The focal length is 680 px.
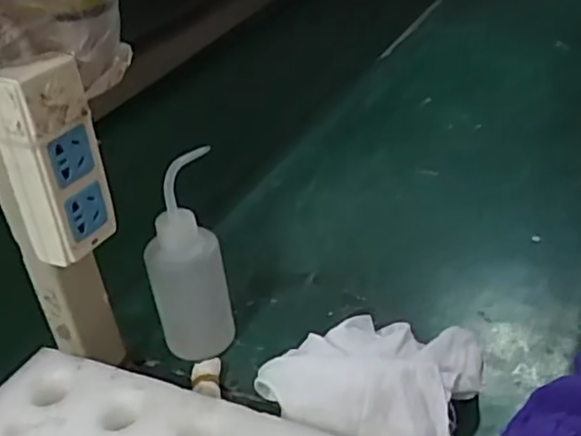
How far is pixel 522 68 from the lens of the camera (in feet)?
3.65

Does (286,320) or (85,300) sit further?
(286,320)

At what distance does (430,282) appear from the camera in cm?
66.7

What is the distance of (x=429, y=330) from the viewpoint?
0.60 m

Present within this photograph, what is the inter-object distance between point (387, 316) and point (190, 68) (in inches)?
35.66

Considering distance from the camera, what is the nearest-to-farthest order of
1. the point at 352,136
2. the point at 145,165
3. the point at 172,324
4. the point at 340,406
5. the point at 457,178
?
the point at 340,406
the point at 172,324
the point at 457,178
the point at 352,136
the point at 145,165

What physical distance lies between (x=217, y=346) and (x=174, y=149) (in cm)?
104.2

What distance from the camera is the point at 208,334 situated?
59.5cm

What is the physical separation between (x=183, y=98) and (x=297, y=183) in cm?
74.6

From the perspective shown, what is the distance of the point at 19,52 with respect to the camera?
421 mm

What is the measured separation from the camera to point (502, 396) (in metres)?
0.54

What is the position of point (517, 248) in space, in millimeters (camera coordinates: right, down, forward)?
(239, 32, 705)

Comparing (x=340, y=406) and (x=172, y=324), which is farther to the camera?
(x=172, y=324)

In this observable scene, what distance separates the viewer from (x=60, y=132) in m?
0.43

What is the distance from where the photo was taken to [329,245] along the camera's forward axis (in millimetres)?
716

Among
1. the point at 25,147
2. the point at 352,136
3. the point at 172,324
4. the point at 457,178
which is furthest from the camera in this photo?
the point at 352,136

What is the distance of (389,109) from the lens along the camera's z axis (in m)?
1.00

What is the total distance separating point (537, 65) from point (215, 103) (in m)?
0.74

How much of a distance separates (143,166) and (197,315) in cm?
102.7

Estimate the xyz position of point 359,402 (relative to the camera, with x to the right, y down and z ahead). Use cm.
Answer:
(5.0, 13.3, 49.2)

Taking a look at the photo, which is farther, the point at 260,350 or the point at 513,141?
the point at 513,141

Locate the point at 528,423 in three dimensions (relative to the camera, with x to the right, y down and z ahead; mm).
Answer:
(113, 98, 320)

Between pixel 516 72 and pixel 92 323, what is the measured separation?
833 mm
